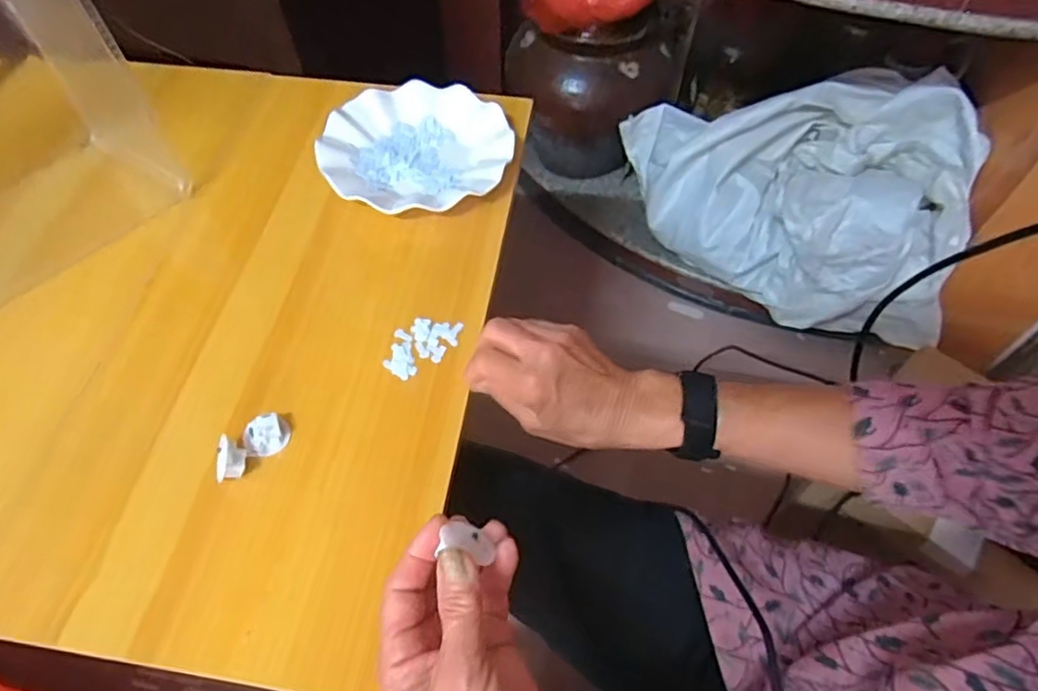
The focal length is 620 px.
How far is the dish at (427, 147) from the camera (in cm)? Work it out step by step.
Edges: (314, 153), (515, 142)
Real size ~ 19.7 cm
Size in the image = sqrt((515 - 314)**2 + (153 - 142)**2) = 201 px
Distance = focal length * real size / size in the image = 620 * 19.7 / 201 = 60.8 cm
